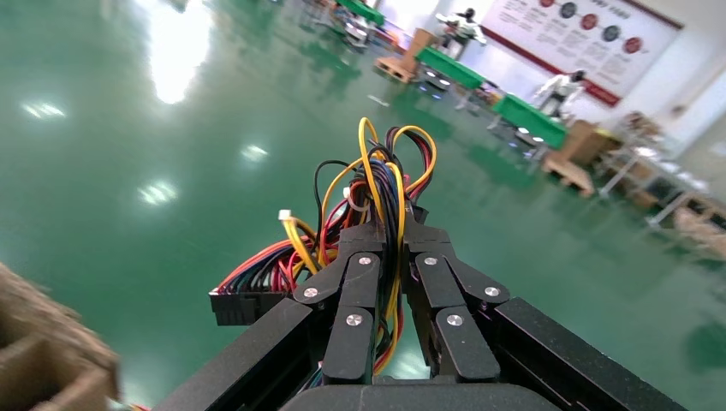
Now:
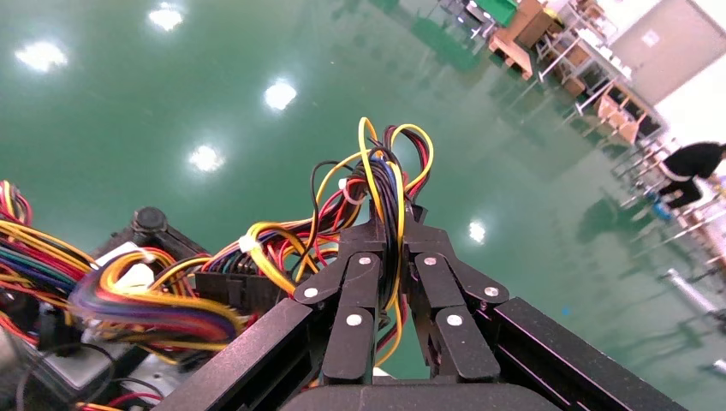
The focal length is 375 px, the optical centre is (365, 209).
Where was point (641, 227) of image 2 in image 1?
out of view
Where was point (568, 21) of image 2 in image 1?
[624, 139]
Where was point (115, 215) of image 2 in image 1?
[194, 348]
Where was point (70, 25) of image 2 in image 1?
[183, 184]
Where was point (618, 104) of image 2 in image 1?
[700, 216]
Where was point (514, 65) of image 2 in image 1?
[571, 184]
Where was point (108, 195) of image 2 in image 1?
[191, 329]
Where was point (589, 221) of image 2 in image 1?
[687, 353]
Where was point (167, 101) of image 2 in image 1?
[247, 241]
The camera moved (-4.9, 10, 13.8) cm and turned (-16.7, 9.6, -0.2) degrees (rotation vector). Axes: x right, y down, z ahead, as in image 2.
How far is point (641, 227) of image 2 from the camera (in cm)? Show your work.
Same point in image 1: out of view, so can't triangulate
Estimated depth ≈ 459.0 cm
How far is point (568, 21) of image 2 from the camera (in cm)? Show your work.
Same point in image 1: (624, 139)
Lens distortion: small
Corrected for the turn = (624, 139) rotated by (16.7, -9.6, 0.2) degrees = (560, 30)
Disparity in y = 30 − 21 = 9 px, too small to triangulate
Estimated depth ≈ 631.9 cm
